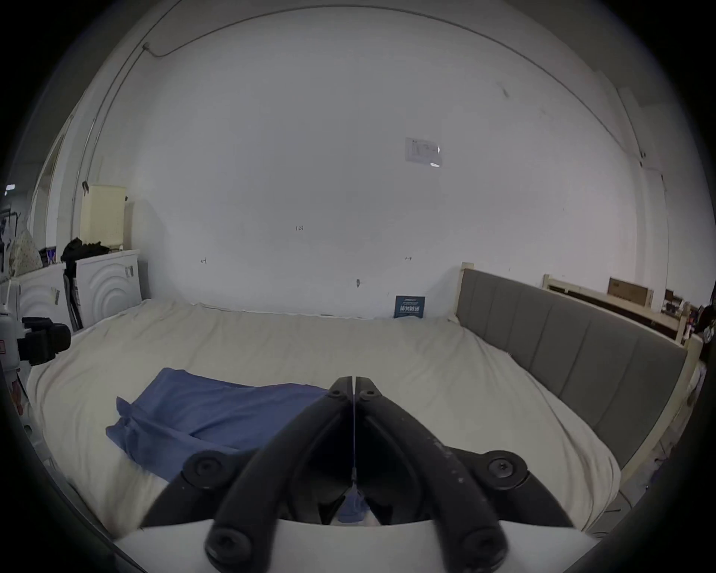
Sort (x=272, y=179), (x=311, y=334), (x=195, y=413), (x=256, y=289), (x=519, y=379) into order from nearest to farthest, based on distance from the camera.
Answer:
(x=195, y=413) → (x=519, y=379) → (x=311, y=334) → (x=272, y=179) → (x=256, y=289)

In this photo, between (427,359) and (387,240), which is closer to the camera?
(427,359)

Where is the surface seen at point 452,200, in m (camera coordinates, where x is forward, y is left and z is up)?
(1.099, -0.555, 0.506)

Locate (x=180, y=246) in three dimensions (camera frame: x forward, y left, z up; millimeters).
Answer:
(1067, 1181, 268)

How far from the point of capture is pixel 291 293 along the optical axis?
3.816 ft

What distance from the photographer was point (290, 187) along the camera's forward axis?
1.045m

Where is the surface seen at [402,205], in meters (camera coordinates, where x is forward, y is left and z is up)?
(1.097, -0.244, 0.451)

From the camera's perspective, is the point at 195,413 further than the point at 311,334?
No

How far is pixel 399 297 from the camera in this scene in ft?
3.936

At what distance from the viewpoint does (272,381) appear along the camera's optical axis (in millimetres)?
527

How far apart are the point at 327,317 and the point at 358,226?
1.692ft

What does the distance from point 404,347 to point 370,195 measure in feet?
2.604

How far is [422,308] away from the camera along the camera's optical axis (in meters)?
1.218

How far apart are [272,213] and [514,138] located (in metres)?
1.745

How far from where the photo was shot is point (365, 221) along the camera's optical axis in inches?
43.61

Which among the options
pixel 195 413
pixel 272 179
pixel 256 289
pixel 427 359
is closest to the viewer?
pixel 195 413

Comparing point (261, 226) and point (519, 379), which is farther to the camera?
point (261, 226)

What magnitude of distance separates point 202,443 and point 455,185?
4.964 ft

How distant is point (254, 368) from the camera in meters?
0.569

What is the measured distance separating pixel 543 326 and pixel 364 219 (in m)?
0.958

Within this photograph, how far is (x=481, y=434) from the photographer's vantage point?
0.351m

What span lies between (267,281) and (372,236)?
0.645 metres

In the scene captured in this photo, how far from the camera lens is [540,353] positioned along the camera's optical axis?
1.572 ft
